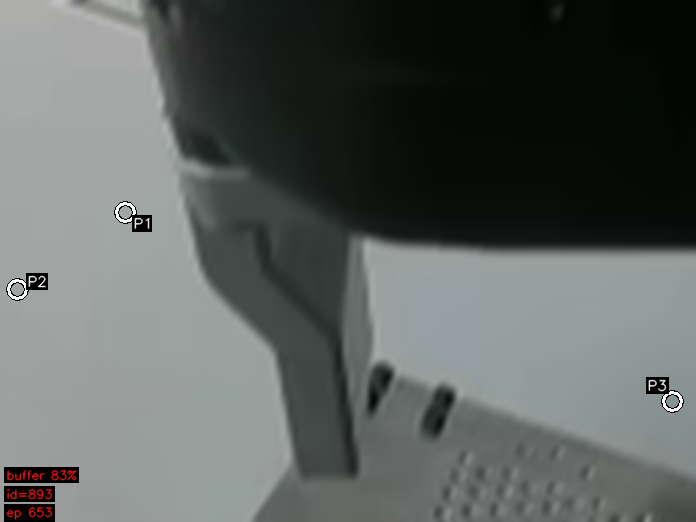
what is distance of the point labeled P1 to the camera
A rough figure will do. Roughly 4 ft.
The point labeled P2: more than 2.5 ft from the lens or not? Yes.
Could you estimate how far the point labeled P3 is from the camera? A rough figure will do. Roughly 4 ft.
